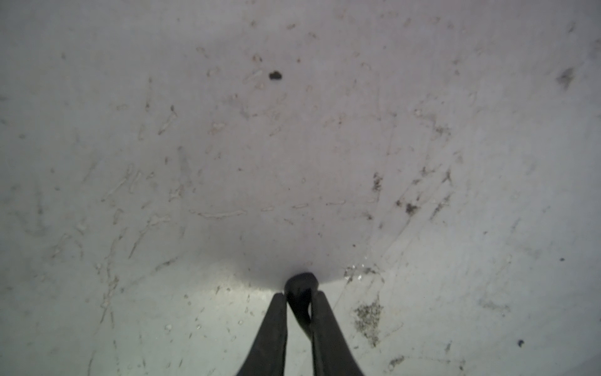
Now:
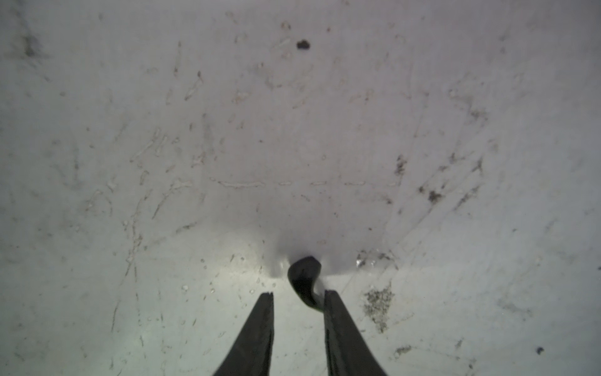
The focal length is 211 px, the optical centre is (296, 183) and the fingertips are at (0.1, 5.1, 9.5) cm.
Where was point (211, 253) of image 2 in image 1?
[194, 287]
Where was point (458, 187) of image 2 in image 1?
[431, 198]
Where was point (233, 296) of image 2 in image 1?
[221, 330]
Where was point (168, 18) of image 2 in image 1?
[137, 55]
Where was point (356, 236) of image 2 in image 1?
[341, 254]
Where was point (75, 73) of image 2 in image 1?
[36, 114]
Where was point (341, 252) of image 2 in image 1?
[328, 271]
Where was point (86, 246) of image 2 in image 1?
[54, 296]
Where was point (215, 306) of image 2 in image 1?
[202, 343]
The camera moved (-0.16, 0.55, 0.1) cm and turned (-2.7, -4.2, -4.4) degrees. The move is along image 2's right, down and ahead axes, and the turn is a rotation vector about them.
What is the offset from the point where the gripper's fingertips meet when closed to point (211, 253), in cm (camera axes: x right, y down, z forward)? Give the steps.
In image 1: (194, 287)
Lens distortion: small, but non-square pixels can throw off triangulation
Depth by eye ≈ 10.4 cm
Right of the camera ≈ -4.2 cm
Down from the camera ≈ 3.2 cm
From the fingertips = (right, down, depth) − fingertips = (-4.2, 3.2, 10.4) − (0.1, 5.1, 9.5) = (-4.3, -1.9, 0.9) cm
Between the fingers? no
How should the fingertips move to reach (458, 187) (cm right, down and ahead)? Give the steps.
In image 1: (431, 198)
Lens distortion: small, but non-square pixels can throw off triangulation
Depth by eye ≈ 9.5 cm
Right of the camera = (x − centre x) × depth ÷ focal length = (458 − 296) × 9.5 ÷ 211 = 7.3 cm
Down from the camera = (y − centre y) × depth ÷ focal length = (187 − 183) × 9.5 ÷ 211 = 0.2 cm
From the fingertips = (right, down, depth) − fingertips = (7.3, 0.2, 9.5) − (0.1, 5.1, 9.5) = (7.2, -4.9, 0.0) cm
Between the fingers? no
